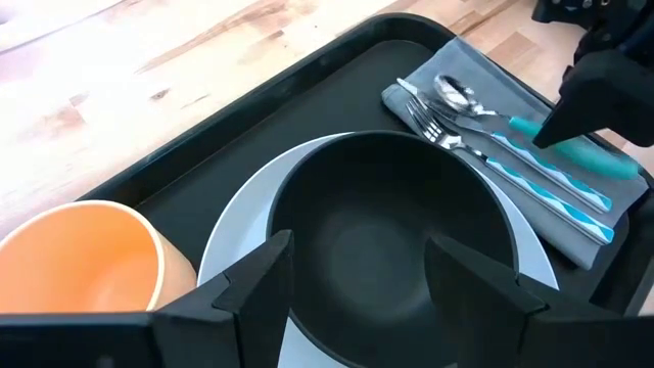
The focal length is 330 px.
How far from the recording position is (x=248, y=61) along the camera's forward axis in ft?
1.211

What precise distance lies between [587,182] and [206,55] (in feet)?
1.354

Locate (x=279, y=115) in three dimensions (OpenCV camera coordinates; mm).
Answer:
(-51, -74, 337)

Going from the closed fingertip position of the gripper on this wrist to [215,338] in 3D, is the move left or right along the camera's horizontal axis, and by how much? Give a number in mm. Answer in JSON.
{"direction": "left", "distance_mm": 28}

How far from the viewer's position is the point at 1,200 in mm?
276

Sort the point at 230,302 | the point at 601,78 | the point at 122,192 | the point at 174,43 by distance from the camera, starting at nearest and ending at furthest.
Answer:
1. the point at 230,302
2. the point at 601,78
3. the point at 122,192
4. the point at 174,43

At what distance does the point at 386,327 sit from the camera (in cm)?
23.5

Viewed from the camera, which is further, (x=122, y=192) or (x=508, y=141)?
(x=508, y=141)

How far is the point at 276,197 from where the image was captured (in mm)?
212

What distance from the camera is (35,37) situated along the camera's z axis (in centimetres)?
35.0

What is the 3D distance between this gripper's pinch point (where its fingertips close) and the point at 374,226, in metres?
0.168

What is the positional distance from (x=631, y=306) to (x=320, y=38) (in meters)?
0.398

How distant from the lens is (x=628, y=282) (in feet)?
0.911

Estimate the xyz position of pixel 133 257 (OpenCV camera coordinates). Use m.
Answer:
(-0.137, 0.049, 0.228)

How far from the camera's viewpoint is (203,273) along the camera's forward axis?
9.35 inches

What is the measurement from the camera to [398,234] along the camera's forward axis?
0.275 meters

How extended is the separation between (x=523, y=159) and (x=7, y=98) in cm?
50.1

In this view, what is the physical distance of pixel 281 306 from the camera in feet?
0.293

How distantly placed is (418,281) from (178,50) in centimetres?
34.4

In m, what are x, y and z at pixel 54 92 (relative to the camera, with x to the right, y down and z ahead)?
(-0.274, -0.094, 0.325)

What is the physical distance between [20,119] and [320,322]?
339 millimetres

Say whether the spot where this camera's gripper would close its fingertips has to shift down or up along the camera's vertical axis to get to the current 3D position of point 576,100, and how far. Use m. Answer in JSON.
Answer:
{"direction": "up", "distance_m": 0.079}

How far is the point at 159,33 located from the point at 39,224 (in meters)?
0.280

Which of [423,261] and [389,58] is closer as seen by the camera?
[423,261]

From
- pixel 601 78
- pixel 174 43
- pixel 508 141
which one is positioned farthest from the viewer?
pixel 174 43

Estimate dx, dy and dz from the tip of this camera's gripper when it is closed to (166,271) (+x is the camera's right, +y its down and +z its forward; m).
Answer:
(-0.097, 0.026, 0.065)
